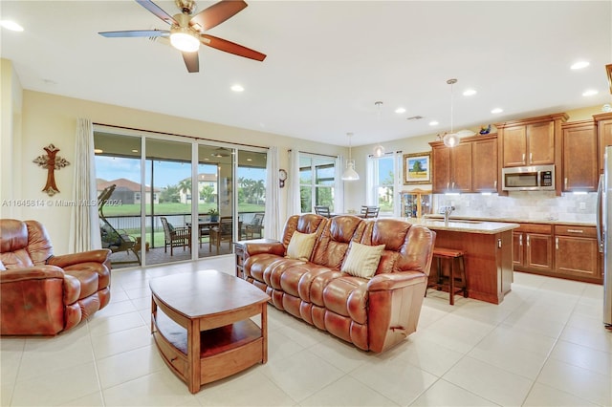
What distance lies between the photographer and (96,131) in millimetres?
4805

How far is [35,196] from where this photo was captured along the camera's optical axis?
4254 mm

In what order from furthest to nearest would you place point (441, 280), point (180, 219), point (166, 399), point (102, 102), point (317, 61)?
point (180, 219)
point (102, 102)
point (441, 280)
point (317, 61)
point (166, 399)

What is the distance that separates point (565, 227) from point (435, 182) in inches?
92.7

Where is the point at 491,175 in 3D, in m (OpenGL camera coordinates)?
(3.55, 0.54, -5.47)

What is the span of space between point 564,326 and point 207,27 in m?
4.27

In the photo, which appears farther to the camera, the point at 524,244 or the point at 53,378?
the point at 524,244

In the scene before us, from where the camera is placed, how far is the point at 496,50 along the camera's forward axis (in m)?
2.93

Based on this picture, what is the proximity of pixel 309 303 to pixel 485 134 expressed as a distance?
5.07 metres

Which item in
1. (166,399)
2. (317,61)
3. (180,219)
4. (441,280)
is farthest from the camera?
(180,219)

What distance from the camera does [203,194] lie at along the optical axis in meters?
5.94

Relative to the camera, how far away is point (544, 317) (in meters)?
3.07

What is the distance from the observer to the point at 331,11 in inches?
93.6

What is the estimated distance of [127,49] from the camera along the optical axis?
118 inches

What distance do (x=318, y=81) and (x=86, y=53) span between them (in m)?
2.64

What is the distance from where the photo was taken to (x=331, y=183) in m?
8.38

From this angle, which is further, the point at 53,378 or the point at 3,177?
the point at 3,177

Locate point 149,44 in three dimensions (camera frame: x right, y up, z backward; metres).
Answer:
(-1.59, 1.62, -2.91)

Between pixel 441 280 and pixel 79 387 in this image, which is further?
pixel 441 280

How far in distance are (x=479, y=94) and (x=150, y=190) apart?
574cm

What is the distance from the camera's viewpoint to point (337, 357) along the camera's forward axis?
2.30 metres

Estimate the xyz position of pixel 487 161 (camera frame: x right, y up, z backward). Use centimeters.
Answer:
(350, 80, -554)

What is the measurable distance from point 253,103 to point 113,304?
3.44 meters
